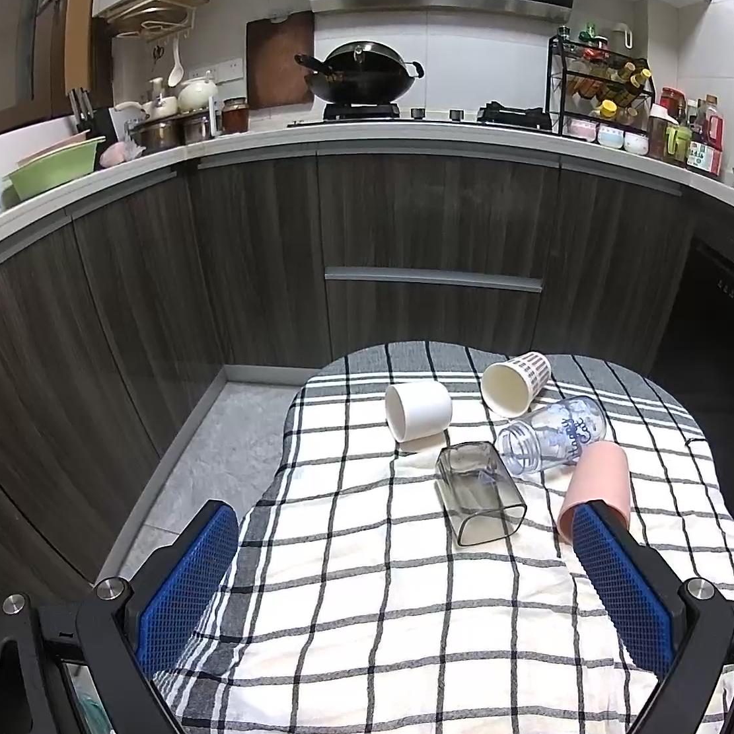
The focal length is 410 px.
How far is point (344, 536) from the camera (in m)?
0.384
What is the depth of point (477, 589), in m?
0.338
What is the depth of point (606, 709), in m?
0.228
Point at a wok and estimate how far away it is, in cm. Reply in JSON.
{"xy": [367, 75], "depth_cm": 87.1}
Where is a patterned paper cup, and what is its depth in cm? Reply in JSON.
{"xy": [515, 382], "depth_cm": 50.1}
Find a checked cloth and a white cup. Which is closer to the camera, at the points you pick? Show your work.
Checked cloth: at (383, 633), depth ≈ 30.2 cm
White cup: at (417, 410), depth ≈ 45.6 cm
Depths: 30.2 < 45.6
Answer: checked cloth
